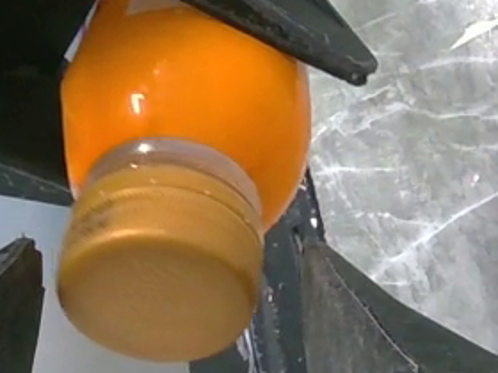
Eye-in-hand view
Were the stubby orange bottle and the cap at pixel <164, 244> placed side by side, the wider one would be the stubby orange bottle.
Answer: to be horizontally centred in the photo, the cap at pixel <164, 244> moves right.
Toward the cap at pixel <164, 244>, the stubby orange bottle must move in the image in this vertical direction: down.
